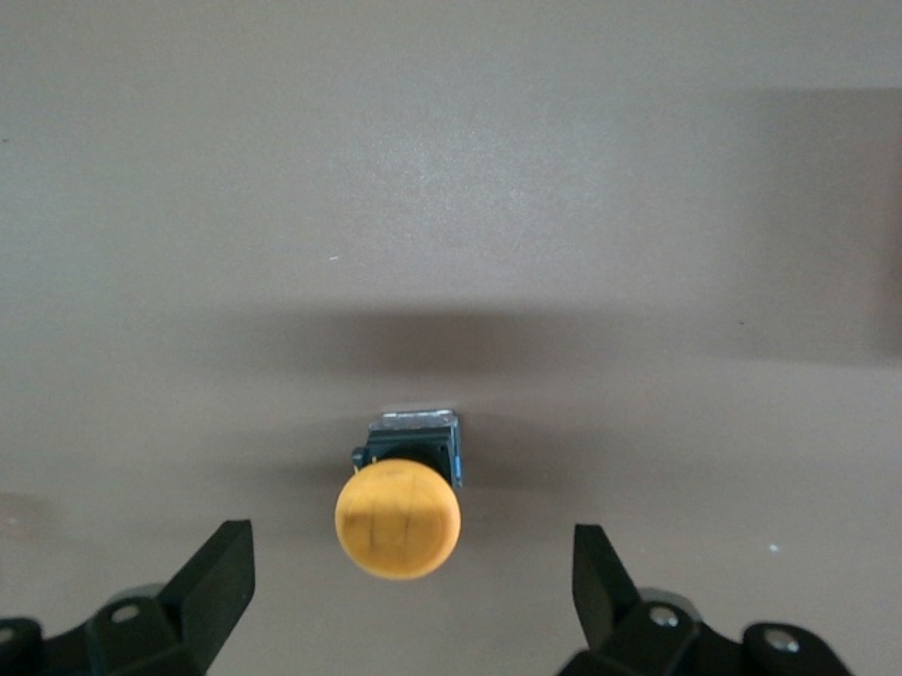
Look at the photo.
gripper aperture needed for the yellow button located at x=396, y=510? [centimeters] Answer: 3.7 cm
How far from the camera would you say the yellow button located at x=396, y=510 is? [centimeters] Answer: 16.3 cm
